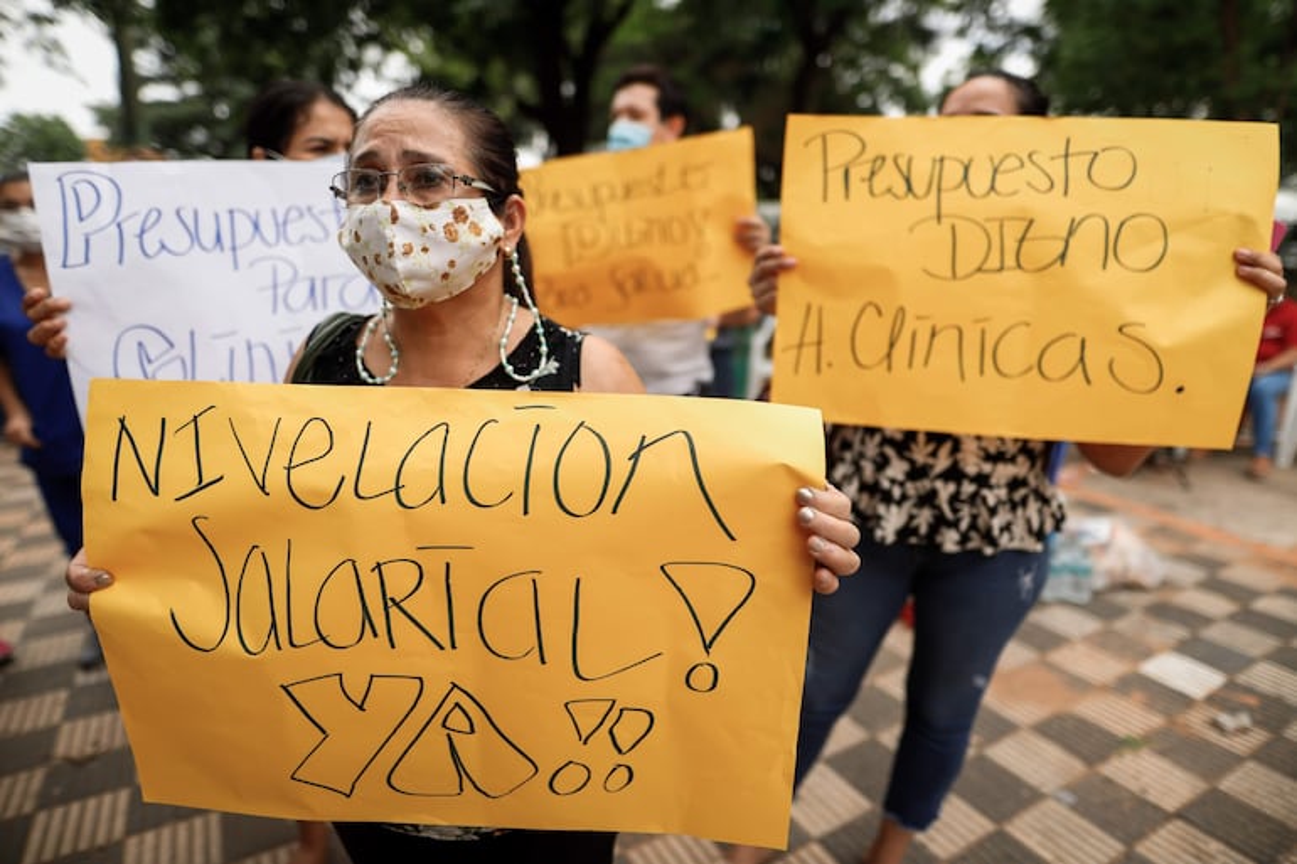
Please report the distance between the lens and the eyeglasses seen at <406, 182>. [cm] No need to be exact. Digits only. 72
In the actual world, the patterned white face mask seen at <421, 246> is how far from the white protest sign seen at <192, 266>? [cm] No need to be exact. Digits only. 44
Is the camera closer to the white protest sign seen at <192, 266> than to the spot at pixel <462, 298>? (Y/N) N
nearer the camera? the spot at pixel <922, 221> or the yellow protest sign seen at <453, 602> yellow protest sign seen at <453, 602>
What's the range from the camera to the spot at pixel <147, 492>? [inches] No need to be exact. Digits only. 25
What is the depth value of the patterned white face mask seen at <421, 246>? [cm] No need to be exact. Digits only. 71
